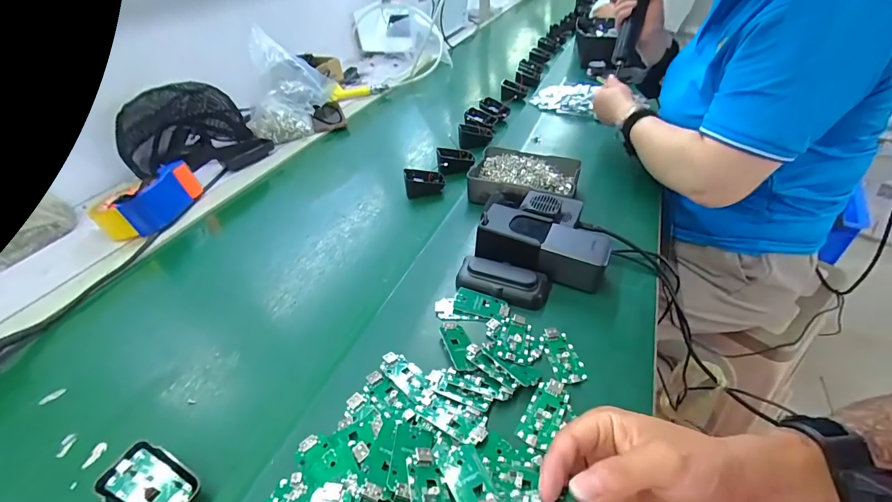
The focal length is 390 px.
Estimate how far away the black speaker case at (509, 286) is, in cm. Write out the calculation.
Opposite edges: (459, 269), (548, 297)
Real span ≈ 11.2 cm
Apparent span = √((548 - 459)² + (297 - 269)²) = 93 px
Depth = focal length · real span / apparent span = 390 · 11.2 / 93 = 47.0 cm
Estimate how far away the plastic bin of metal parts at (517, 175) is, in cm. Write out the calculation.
Opposite edges: (466, 175), (579, 175)
Real span ≈ 17.7 cm
Apparent span = 579 - 466 = 113 px
Depth = focal length · real span / apparent span = 390 · 17.7 / 113 = 61.1 cm
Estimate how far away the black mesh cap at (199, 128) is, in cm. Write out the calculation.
Opposite edges: (121, 158), (272, 141)
Real span ≈ 31.1 cm
Apparent span = √((272 - 121)² + (158 - 141)²) = 152 px
Depth = focal length · real span / apparent span = 390 · 31.1 / 152 = 79.8 cm
